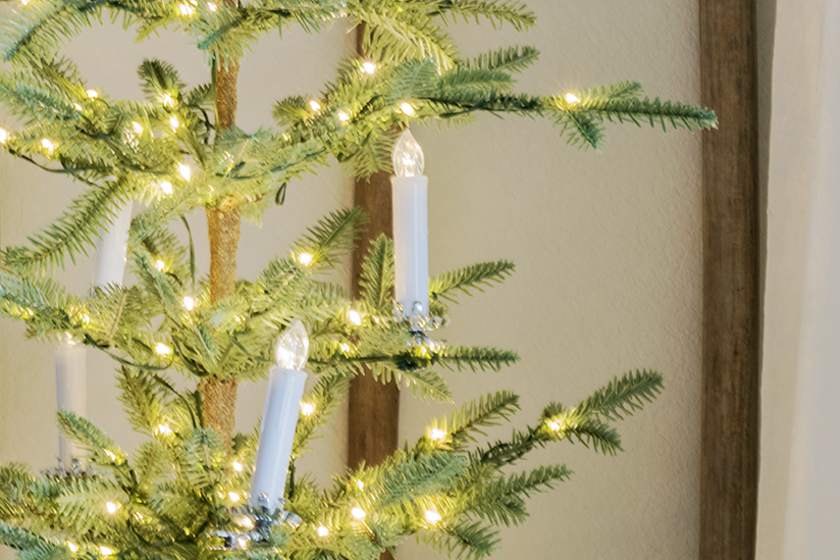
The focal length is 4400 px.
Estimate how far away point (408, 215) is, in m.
2.412
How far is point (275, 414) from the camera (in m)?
2.363
